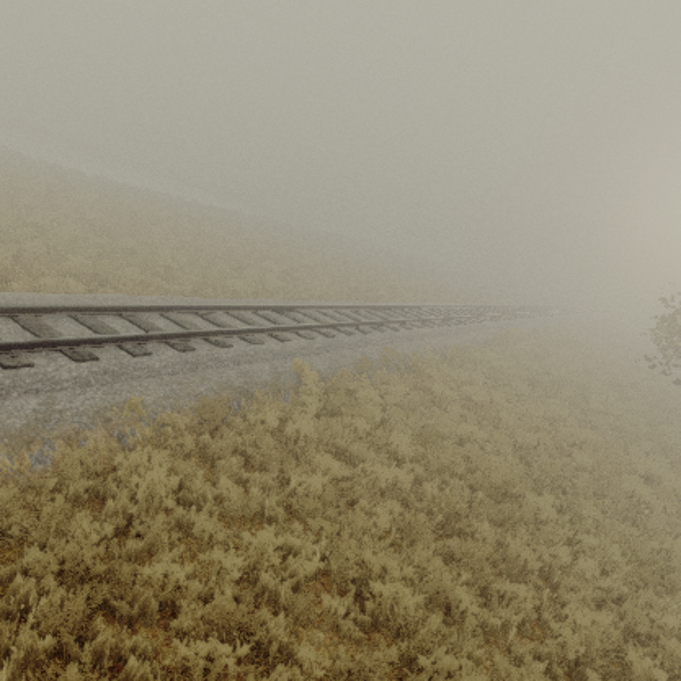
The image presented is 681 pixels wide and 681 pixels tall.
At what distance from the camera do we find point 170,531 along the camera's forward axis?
5834 millimetres

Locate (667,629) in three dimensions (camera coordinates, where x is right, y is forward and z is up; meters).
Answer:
(4.38, 6.81, -3.88)

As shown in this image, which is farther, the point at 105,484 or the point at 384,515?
the point at 384,515

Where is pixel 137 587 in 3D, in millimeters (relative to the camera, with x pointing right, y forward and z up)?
(-1995, 4984, -2435)

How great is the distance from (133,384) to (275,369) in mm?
3446

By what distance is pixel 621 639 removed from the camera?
6.42 m

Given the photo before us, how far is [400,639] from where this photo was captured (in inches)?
215

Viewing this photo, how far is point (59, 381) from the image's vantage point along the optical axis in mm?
7820

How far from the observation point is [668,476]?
12870mm

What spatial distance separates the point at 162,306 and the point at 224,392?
359 centimetres

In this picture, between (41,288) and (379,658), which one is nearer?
(379,658)

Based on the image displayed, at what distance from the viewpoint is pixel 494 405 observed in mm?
14191

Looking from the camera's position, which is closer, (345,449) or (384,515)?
(384,515)

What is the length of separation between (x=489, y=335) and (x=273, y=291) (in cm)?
1169

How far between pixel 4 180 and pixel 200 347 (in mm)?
20878

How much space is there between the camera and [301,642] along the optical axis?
210 inches

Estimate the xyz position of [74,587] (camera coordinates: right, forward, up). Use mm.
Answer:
(-2624, 4983, -2436)

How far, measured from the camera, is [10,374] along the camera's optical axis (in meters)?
7.42

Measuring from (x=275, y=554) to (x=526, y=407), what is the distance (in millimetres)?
11539

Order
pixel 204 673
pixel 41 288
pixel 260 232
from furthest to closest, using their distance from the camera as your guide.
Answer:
pixel 260 232
pixel 41 288
pixel 204 673

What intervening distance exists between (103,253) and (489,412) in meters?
13.0

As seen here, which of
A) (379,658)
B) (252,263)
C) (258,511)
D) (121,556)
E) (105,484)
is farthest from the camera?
(252,263)
